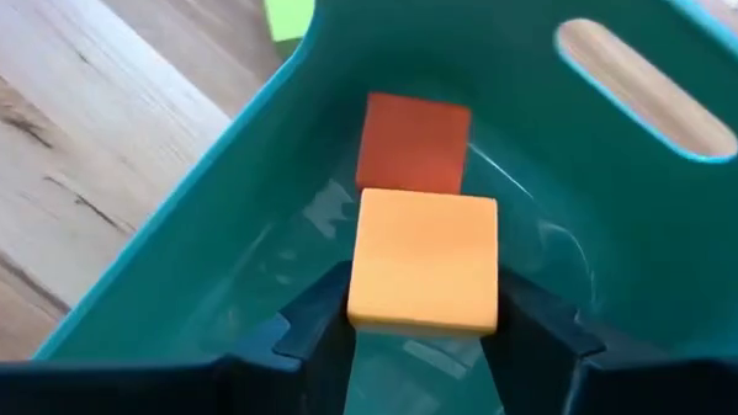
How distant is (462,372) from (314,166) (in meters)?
0.092

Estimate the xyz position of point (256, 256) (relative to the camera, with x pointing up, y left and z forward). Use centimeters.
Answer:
(-1.8, 4.0, 14.7)

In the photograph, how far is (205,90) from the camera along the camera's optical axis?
0.152 meters

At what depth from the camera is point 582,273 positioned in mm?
144

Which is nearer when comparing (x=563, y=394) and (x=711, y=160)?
(x=563, y=394)

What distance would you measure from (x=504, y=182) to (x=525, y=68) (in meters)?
0.047

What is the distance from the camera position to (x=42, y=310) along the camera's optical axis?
15.0 centimetres

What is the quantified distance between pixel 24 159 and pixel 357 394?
0.495 ft

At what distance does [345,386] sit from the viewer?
0.291 feet

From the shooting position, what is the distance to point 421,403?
14.7cm

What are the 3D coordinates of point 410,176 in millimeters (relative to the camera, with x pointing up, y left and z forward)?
(9, -12, 115)

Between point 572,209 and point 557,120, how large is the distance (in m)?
0.038

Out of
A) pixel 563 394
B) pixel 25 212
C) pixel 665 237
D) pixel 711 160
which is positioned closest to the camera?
pixel 563 394

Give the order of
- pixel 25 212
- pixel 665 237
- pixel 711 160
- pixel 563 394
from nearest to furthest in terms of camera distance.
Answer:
pixel 563 394 < pixel 711 160 < pixel 665 237 < pixel 25 212

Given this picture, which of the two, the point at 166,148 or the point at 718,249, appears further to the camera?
the point at 166,148

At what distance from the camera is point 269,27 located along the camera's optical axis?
153mm

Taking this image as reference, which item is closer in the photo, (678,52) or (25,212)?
(678,52)

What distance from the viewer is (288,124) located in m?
0.115

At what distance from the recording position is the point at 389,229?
87mm

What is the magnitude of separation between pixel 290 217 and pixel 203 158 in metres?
0.052

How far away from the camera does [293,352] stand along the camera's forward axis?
2.39 inches

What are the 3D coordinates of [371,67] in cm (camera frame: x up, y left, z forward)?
(4.1, -0.1, 11.6)

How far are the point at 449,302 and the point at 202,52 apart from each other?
0.432 feet
